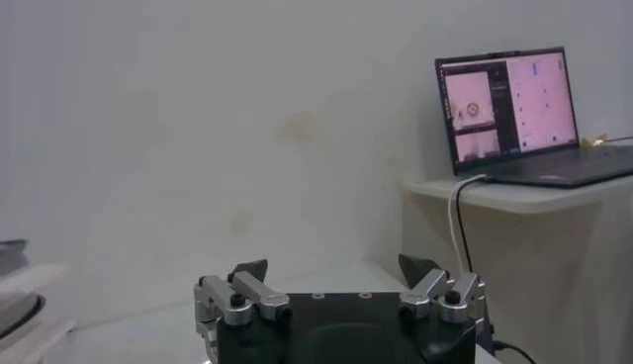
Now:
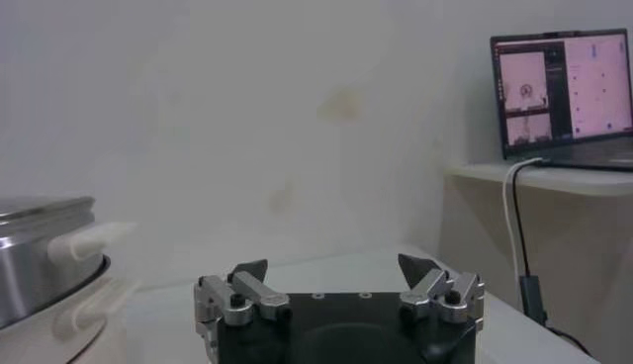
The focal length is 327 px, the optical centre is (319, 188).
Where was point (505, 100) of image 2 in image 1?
[453, 119]
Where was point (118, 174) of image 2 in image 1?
[72, 208]
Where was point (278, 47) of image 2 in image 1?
[230, 77]
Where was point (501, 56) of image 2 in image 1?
[447, 77]
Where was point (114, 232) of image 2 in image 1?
[40, 277]
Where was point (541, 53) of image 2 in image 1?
[485, 73]
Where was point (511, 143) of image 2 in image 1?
[461, 160]
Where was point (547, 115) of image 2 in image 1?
[494, 131]
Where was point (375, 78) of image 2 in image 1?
[328, 102]
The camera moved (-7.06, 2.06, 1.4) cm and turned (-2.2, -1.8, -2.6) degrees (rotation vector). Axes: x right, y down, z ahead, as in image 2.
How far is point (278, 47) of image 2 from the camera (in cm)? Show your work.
Match in image 1: (230, 77)
Lens distortion: small
Corrected for the turn = (230, 77) rotated by (2.2, 1.8, 2.6) degrees = (245, 60)
Disparity in x = 245 - 278 = -33 px
Pixels from centre = 245 - 319 = -74 px
Depth = (focal length · move right - pixels from centre · move ahead) / disparity = (327 · (-7.06) - (-74) · 1.4) / (-33) = (-2308.62 - (-103.6)) / (-33) = -2205.02 / (-33) = 66.8 cm
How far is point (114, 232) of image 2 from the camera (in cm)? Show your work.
Match in image 1: (40, 277)
Lens distortion: small
Corrected for the turn = (40, 277) rotated by (2.2, 1.8, 2.6) degrees = (56, 250)
Disparity in x = 56 - 114 = -58 px
Pixels from centre = 56 - 319 = -263 px
Depth = (focal length · move right - pixels from centre · move ahead) / disparity = (327 · (-7.06) - (-263) · 1.4) / (-58) = (-2308.62 - (-368.2)) / (-58) = -1940.42 / (-58) = 33.5 cm
